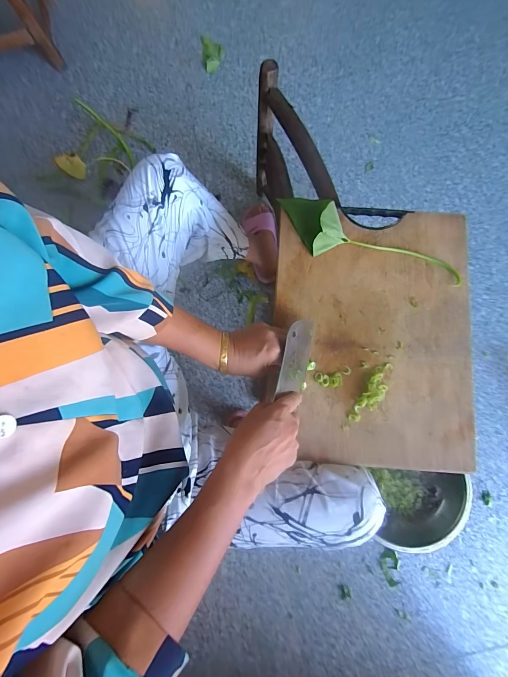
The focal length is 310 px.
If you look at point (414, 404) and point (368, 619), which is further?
point (368, 619)

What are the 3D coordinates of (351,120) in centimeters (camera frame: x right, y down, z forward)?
(31.0, -69.6, 98.9)

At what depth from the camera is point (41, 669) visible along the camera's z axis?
21.4 cm

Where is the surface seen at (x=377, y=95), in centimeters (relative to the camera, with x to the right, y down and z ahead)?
(39.8, -78.4, 100.2)

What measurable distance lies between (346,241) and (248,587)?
2.679ft

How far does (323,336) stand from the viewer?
47.9cm

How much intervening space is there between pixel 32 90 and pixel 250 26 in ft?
2.503

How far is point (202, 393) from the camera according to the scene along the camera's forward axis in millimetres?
840

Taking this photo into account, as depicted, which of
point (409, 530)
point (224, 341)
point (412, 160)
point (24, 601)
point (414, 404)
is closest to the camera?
point (24, 601)

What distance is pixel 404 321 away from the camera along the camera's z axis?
48.0cm

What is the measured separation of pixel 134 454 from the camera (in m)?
0.289

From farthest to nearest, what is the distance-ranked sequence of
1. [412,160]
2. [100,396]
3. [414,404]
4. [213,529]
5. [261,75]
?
[412,160]
[261,75]
[414,404]
[213,529]
[100,396]

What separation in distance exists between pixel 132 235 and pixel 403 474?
0.794 metres

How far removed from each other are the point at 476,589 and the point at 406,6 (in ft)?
5.788

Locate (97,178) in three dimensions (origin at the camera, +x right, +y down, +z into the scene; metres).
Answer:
(-0.484, -0.497, 0.972)

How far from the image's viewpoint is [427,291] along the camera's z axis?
487 mm

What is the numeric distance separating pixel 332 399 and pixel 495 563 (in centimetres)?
70.7

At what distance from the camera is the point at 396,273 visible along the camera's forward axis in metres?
0.492

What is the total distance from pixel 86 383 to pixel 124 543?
156 millimetres

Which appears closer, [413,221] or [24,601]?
[24,601]

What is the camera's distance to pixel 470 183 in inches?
37.13

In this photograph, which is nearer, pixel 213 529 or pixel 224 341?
pixel 213 529

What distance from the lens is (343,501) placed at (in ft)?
1.313
